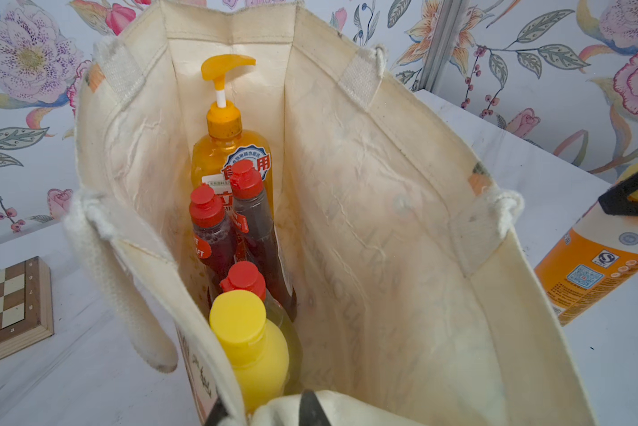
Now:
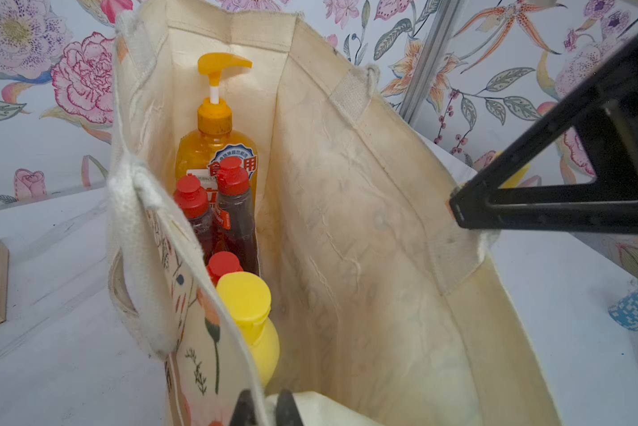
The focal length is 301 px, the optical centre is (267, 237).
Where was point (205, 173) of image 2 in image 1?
[220, 177]
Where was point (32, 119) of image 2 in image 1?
[56, 140]
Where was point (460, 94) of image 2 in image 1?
[487, 50]
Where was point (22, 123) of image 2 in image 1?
[48, 146]
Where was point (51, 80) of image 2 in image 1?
[68, 101]
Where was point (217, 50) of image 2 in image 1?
[219, 53]
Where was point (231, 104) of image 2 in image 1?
[239, 105]
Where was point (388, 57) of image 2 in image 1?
[403, 23]
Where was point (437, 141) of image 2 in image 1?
[464, 105]
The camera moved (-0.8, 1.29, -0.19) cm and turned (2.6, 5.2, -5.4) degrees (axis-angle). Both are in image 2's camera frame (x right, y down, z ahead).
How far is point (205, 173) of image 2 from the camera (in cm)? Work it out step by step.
Match in image 1: (220, 177)
Lens distortion: small
Corrected for the turn = (220, 177) rotated by (-2.6, -5.2, 5.4) degrees = (197, 185)
Parallax in y = 185 - 173 = 12 px
Pixels from centre = 185 - 237 = -52 px
Depth = (focal length × move down - pixels from centre × move ahead) / parallax = (301 × 1.29 - (-52) × (-0.19)) / 12 = (388.29 - 9.88) / 12 = 378.41 / 12 = 31.5 cm
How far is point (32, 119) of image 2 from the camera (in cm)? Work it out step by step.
Match in image 1: (56, 140)
Lens distortion: small, but non-square pixels can throw off triangulation
Depth ≈ 47.7 cm
